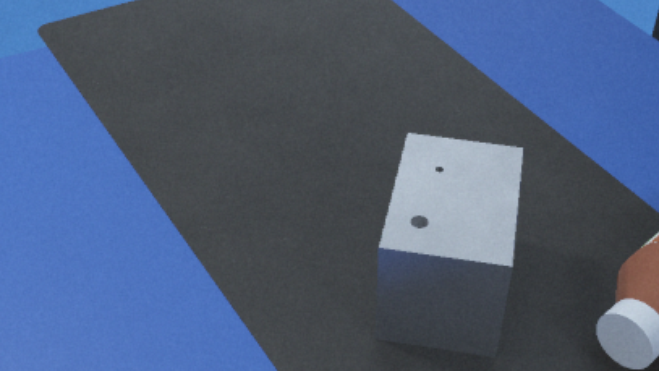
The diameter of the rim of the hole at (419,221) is 0.8 cm.
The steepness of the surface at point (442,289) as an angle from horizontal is 90°.
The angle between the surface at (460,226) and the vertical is 90°.
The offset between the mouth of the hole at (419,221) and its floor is 0.6 cm.
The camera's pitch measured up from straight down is 50°.
